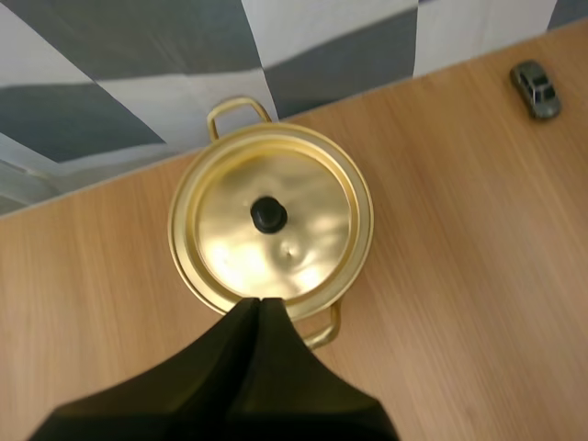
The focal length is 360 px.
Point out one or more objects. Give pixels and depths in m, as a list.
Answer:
- pot [272,221]: 0.277 m
- car [536,89]: 0.361 m

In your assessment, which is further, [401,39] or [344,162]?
[401,39]

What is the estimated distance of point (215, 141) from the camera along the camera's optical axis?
12.51 inches

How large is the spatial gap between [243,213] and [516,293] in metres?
0.265

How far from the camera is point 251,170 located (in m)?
0.318

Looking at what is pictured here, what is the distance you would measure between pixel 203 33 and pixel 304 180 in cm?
15.3

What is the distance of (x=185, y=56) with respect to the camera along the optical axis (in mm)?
319

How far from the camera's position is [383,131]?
1.266 ft

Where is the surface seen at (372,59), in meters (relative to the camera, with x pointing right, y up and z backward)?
(0.075, 0.168, -0.372)

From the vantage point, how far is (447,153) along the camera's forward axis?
0.374 metres

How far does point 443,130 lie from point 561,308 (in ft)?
0.672

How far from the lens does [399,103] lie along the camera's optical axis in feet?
1.287

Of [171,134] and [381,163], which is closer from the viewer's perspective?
[381,163]

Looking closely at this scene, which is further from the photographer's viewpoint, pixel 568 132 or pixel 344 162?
pixel 568 132

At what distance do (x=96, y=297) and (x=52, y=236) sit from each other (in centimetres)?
9.0

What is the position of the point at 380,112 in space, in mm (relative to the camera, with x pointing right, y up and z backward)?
(88, 118, -392)

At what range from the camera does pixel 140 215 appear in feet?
1.279

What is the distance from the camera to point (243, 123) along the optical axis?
1.296 ft
